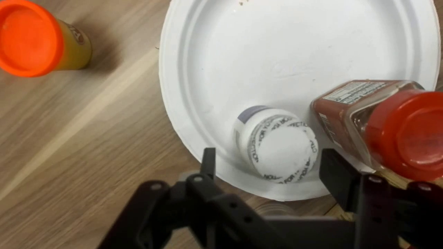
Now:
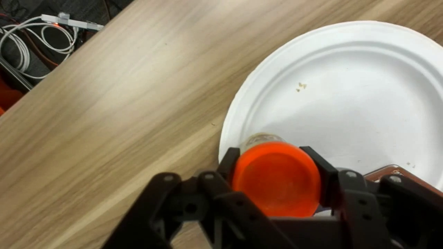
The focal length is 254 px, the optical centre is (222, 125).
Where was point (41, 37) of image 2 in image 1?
hidden
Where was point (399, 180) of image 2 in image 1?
on the gripper
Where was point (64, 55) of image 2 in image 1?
hidden
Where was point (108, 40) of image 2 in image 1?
out of view
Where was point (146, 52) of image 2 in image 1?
out of view
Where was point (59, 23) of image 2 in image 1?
hidden
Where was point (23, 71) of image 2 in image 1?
hidden
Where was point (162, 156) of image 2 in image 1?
[108, 87]
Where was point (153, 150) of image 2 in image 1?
[98, 80]
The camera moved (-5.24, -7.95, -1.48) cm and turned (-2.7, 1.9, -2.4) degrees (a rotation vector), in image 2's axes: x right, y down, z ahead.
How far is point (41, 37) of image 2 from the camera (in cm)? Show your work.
In image 1: hidden, so can't triangulate
Estimated depth ≈ 124.9 cm
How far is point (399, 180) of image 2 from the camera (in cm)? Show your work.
In image 1: it moves with the camera, so can't triangulate
Estimated depth ≈ 11.7 cm
